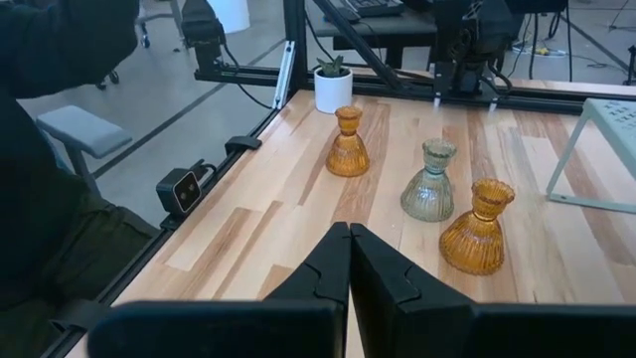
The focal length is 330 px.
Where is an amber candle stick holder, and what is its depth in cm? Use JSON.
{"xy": [471, 240], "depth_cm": 33.5}
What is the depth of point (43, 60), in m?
0.426
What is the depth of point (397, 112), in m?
0.634
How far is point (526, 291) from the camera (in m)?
0.322
